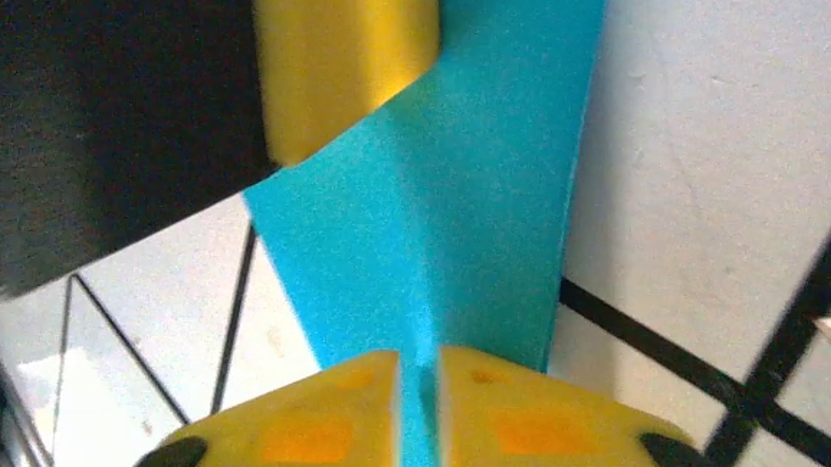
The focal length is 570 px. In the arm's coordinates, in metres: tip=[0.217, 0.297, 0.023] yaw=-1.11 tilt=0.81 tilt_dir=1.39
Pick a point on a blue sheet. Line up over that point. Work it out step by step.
Blue sheet: pixel (413, 237)
Where the gripper would land: (450, 362)
Error right in the image ≈ -0.006 m
Error up in the image ≈ 0.022 m
Image right, in the arm's axes = (cos(yaw), sin(yaw)) = (cos(-1.11), sin(-1.11)) = (0.445, -0.896)
Image up, in the arm's axes = (-sin(yaw), cos(yaw)) = (0.896, 0.445)
Move = error right * image right + error up * image up = -0.006 * (0.445, -0.896) + 0.022 * (0.896, 0.445) = (0.017, 0.015) m
Target = tip + move = (0.217, 0.297) + (0.017, 0.015) = (0.234, 0.312) m
Length of the move = sqrt(0.017^2 + 0.015^2) = 0.023 m
Already lined up (within 0.02 m)? 0.023 >= 0.02, so no
